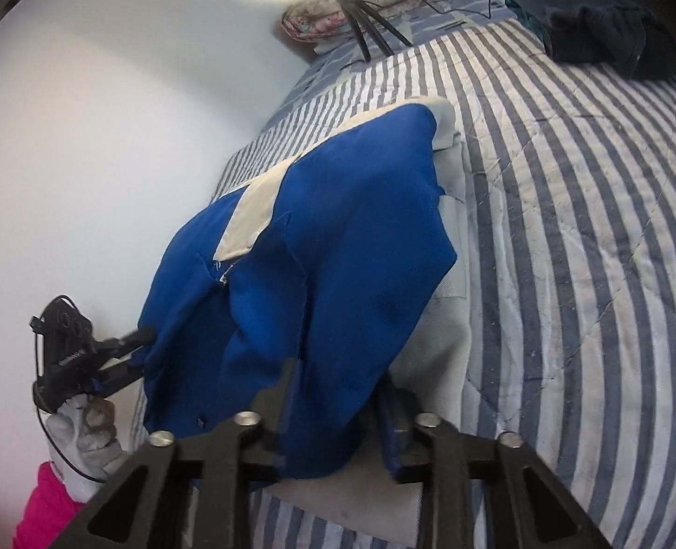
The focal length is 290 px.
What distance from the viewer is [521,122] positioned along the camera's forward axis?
0.538 ft

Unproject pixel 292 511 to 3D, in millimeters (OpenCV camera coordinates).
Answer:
(-27, 149, 134)

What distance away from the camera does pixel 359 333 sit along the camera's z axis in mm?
103

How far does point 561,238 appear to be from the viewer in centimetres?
11.8

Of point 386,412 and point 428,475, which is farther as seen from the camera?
point 386,412

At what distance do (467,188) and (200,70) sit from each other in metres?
0.816

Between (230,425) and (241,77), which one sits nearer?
(230,425)

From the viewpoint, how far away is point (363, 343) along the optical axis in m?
0.101

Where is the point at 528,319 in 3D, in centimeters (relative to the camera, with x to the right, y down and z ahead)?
(9.2, 2.0, 11.5)

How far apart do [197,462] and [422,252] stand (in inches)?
4.00

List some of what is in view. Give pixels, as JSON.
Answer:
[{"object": "striped quilt", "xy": [583, 247]}, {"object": "pink sleeve", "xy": [45, 516]}]

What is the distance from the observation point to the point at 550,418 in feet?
0.285

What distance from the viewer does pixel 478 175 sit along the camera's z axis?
0.172 m

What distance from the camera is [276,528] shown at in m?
0.129

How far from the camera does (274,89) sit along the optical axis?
0.806 m

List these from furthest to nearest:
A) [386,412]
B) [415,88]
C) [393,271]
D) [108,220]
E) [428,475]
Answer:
1. [108,220]
2. [415,88]
3. [393,271]
4. [386,412]
5. [428,475]

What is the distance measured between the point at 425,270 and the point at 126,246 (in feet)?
1.911

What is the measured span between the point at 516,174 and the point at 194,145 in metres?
0.686
